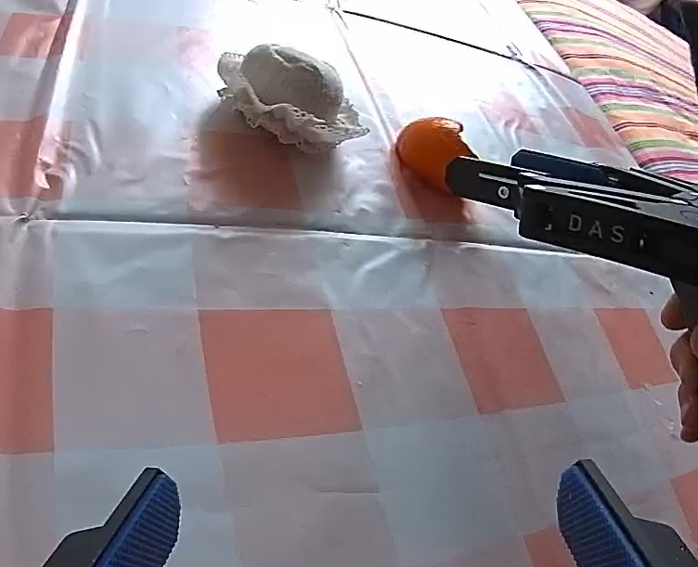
Of point x=296, y=485 and point x=643, y=436, the more remote from the camera is point x=643, y=436.
The camera's distance to point x=137, y=199 comes out to 24cm.
The straight-line distance between point x=320, y=264 and point x=73, y=194 is 11cm.
